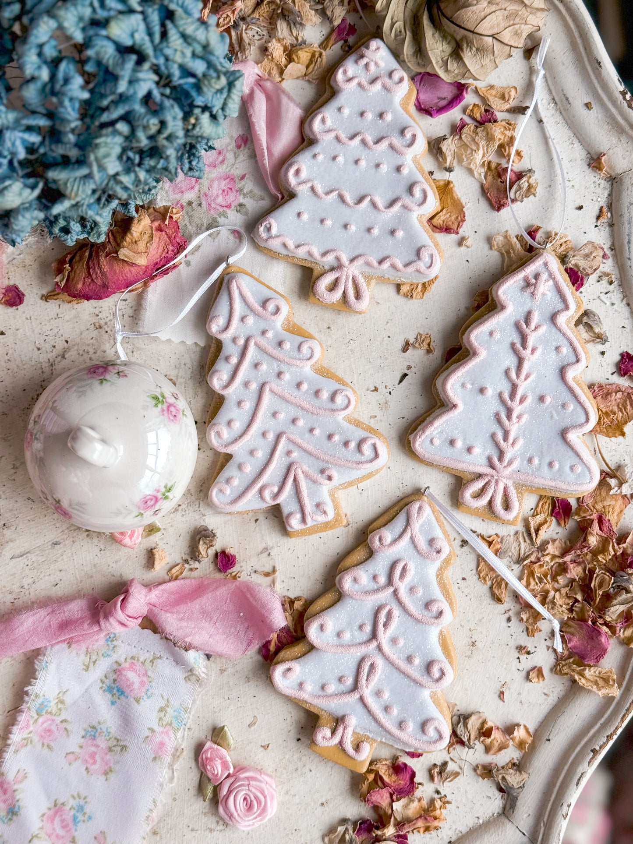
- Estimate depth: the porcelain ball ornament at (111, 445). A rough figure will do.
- About 31 cm
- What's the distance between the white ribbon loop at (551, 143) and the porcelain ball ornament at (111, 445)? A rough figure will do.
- About 20 cm
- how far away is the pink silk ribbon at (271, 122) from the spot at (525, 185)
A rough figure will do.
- About 10 cm
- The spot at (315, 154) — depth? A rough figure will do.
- About 36 cm
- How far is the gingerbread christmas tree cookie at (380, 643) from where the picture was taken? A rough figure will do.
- About 35 cm
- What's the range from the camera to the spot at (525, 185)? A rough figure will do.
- About 36 cm
